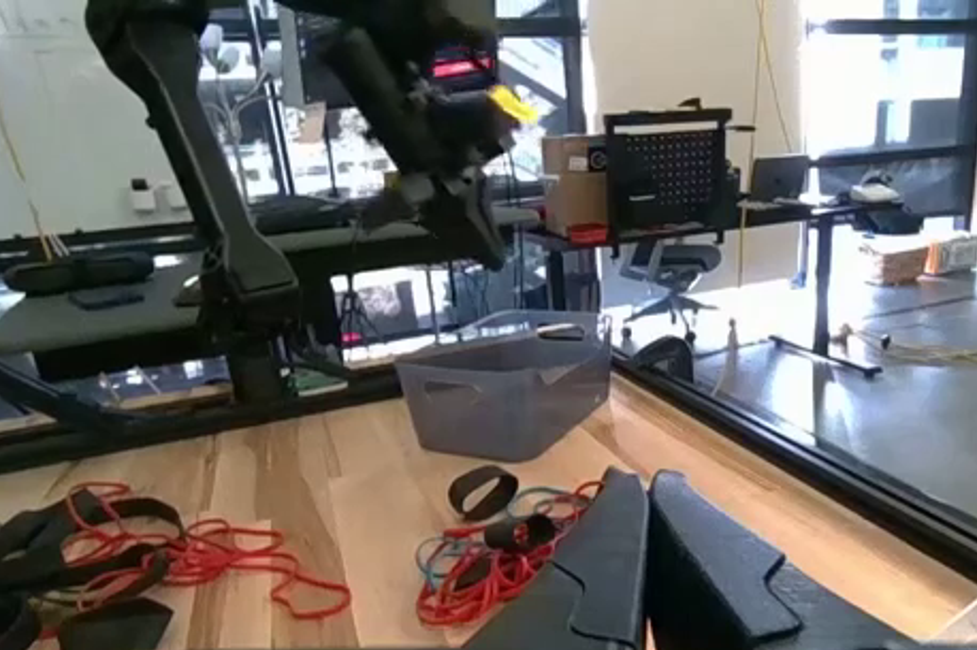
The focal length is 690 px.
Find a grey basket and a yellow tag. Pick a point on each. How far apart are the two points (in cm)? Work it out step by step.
Grey basket: at (502, 386), depth ≈ 54.8 cm
Yellow tag: at (502, 94), depth ≈ 51.1 cm
Gap in the image plane ≈ 21.6 cm
Depth gap = 54.8 - 51.1 = 3.7 cm
Distance = sqrt(gap in the image plane^2 + depth gap^2) = sqrt(21.6^2 + 3.7^2) = 21.9 cm
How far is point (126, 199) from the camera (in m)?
2.671
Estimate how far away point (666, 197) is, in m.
2.477
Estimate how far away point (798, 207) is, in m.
2.889
